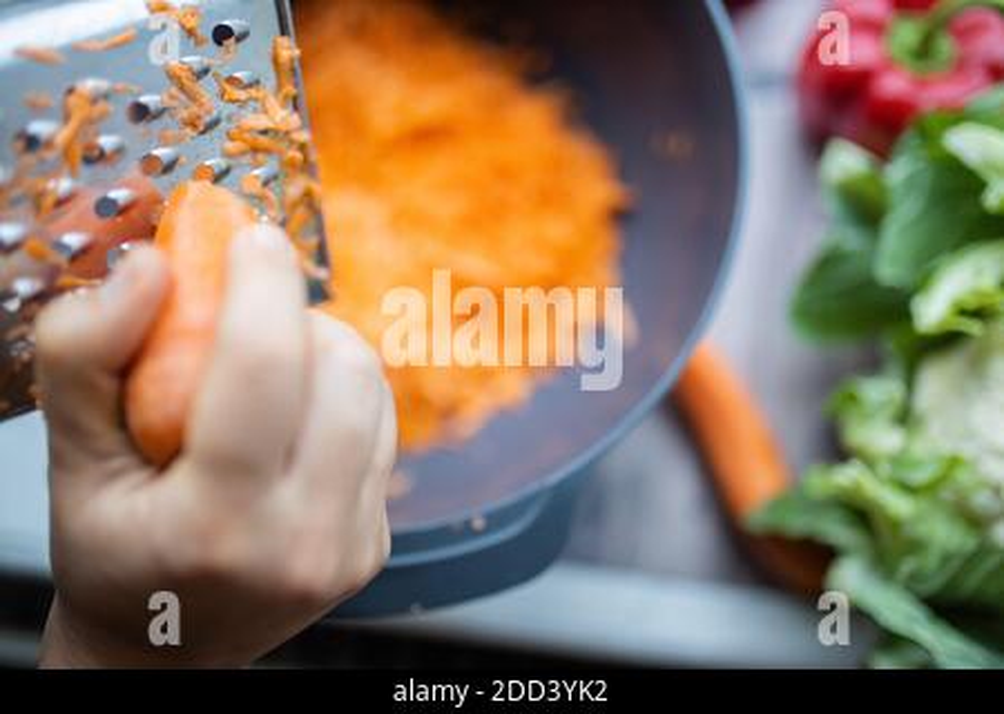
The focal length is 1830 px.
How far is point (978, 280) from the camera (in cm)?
79.6
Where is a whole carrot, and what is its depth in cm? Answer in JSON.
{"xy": [184, 315], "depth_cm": 55.0}
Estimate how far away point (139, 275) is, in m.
0.533
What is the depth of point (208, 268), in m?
0.560
